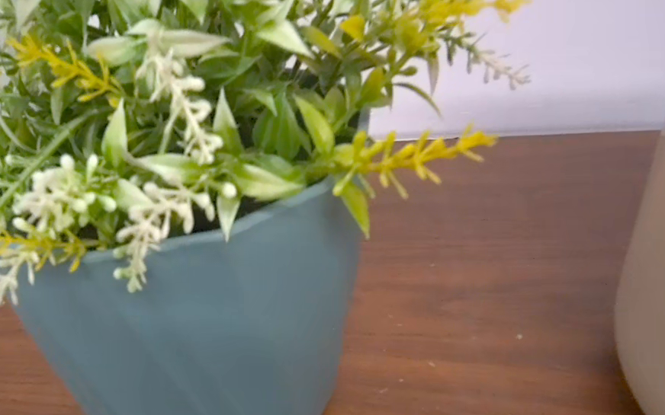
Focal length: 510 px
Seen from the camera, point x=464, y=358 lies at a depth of 10.0 in.
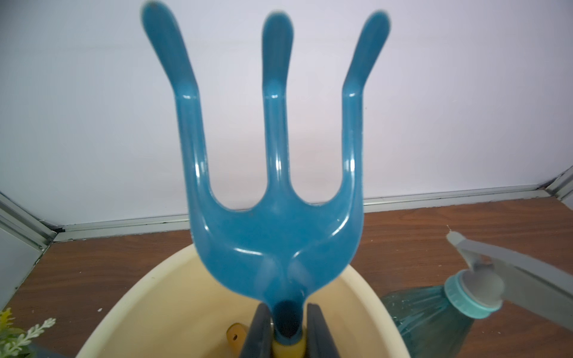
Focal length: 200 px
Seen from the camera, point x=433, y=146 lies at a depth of 14.6 in.
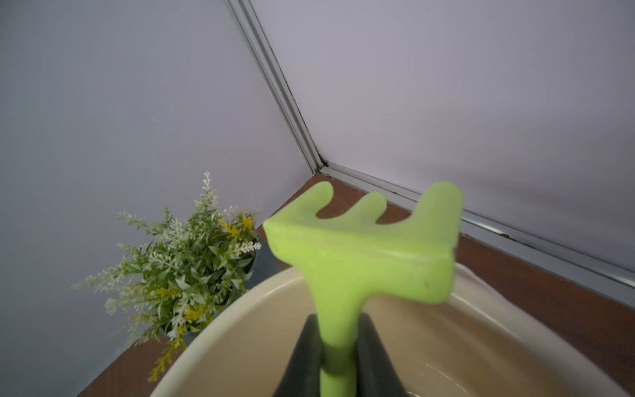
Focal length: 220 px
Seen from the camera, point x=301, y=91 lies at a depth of 17.1 in.
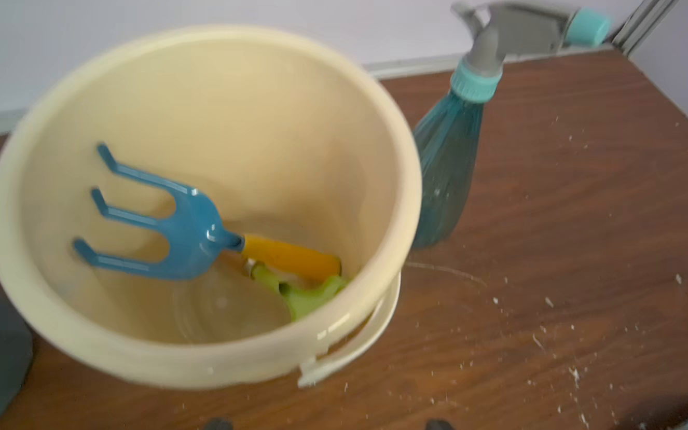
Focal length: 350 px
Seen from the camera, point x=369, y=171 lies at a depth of 9.6 in.
